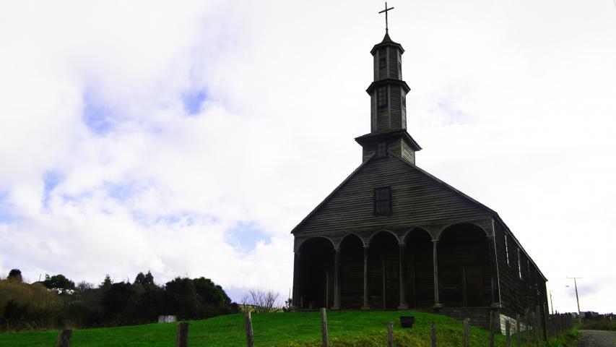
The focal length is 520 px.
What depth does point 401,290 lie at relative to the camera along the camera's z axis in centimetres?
2828

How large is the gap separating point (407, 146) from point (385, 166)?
436 cm

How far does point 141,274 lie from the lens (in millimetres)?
66375

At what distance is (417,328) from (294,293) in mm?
11869

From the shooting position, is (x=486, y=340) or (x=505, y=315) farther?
(x=505, y=315)

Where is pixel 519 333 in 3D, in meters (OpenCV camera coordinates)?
(8.02, 6.07, 19.78)

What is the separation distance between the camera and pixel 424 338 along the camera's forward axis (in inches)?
743

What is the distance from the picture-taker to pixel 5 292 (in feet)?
174

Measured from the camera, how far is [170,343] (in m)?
16.9

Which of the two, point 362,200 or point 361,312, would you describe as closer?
point 361,312

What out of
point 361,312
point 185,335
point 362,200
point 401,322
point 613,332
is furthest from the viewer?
point 613,332

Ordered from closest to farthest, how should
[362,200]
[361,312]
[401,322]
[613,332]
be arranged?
[401,322]
[361,312]
[362,200]
[613,332]

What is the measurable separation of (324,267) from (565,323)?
83.9ft

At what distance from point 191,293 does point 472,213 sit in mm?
27627

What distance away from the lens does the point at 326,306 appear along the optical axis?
32.8 m

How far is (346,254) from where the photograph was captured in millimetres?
32812

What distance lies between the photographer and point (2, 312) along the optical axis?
35125mm

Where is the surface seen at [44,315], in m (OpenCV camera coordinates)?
(-18.63, 10.03, 36.88)

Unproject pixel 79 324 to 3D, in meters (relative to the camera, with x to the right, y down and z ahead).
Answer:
(-16.55, 10.98, 37.84)

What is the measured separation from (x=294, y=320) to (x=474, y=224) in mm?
10689

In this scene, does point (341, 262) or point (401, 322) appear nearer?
point (401, 322)

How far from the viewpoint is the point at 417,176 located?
30203mm

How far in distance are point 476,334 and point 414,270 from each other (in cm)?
829
